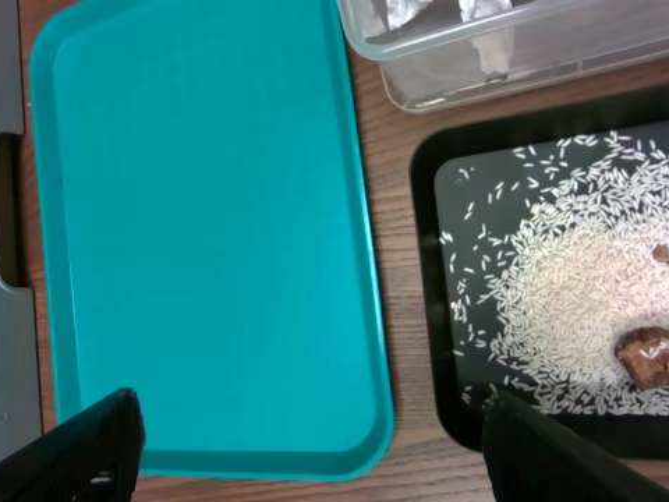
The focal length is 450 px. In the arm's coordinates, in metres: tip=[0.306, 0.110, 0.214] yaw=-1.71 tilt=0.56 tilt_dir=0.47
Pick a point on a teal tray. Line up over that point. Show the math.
Teal tray: at (208, 246)
Spot straight below the gripper: (423, 309)
Gap right in the image ~ -0.169 m
Gap up in the image ~ 0.043 m
Image right, in the arm's axes = (cos(yaw), sin(yaw)) = (cos(-1.71), sin(-1.71)) = (-0.139, -0.990)
Image up, in the arm's axes = (-sin(yaw), cos(yaw)) = (0.990, -0.139)
Move = gap right * image right + gap up * image up = -0.169 * (-0.139, -0.990) + 0.043 * (0.990, -0.139) = (0.066, 0.161) m
Goal = tip + move = (0.306, 0.110) + (0.066, 0.161) = (0.372, 0.271) m
Length of the move = sqrt(0.066**2 + 0.161**2) = 0.174 m
Already lined up (within 0.02 m)? 0.174 >= 0.02, so no
